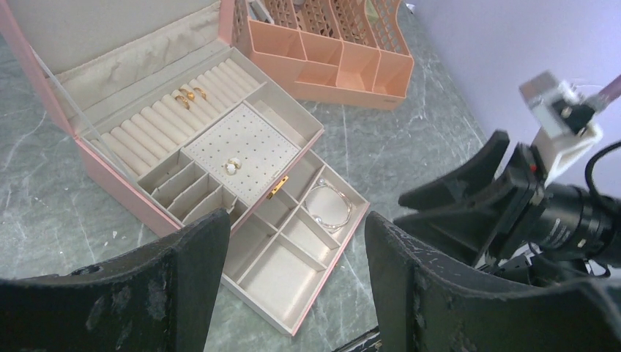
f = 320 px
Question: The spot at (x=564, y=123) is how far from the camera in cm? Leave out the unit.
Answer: 21.9

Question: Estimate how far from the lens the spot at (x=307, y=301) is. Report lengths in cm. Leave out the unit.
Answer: 38.9

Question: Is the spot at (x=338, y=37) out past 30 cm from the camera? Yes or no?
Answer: Yes.

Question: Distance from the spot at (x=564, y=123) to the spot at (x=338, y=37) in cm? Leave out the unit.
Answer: 51.6

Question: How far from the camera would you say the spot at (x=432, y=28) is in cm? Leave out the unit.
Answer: 89.9

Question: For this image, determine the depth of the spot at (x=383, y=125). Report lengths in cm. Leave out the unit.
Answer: 62.1

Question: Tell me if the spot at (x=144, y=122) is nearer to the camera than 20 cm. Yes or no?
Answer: No.

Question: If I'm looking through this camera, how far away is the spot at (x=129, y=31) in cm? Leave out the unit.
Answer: 30.1

